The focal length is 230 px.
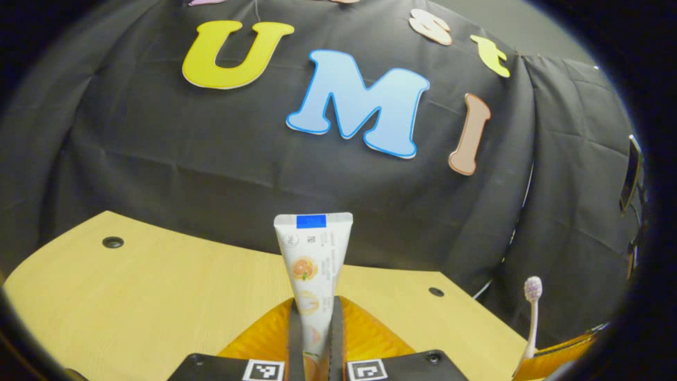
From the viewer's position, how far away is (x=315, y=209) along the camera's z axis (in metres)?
0.629

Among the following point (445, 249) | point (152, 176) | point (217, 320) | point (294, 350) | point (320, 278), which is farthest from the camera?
point (445, 249)

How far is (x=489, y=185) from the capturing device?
26.97 inches

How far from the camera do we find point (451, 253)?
28.99 inches

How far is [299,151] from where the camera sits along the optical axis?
1.977 ft

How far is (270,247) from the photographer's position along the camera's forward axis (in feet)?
1.994

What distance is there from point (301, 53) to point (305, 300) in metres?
0.728

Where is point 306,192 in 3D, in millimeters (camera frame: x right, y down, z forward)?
(-90, 6, 617)

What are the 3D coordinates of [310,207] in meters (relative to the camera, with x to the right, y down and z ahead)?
(-0.080, 0.053, 0.625)

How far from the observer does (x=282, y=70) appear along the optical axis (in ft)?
1.824

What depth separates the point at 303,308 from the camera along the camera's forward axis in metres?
0.098

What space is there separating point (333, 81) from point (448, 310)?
2.655ft

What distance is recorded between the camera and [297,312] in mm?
103

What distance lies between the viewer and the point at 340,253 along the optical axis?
3.97 inches

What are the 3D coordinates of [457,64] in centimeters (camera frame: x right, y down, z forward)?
(48.9, -57.7, 65.6)

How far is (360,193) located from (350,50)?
527mm

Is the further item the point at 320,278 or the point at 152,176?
the point at 152,176

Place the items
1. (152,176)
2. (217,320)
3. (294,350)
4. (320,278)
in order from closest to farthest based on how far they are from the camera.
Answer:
(294,350) → (320,278) → (217,320) → (152,176)

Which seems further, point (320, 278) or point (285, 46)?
point (285, 46)

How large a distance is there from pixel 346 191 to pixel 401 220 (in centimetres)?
21.3

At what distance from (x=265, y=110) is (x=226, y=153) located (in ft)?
0.572

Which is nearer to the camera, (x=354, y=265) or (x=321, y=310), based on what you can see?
(x=321, y=310)

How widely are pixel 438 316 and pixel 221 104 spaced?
2.869 feet
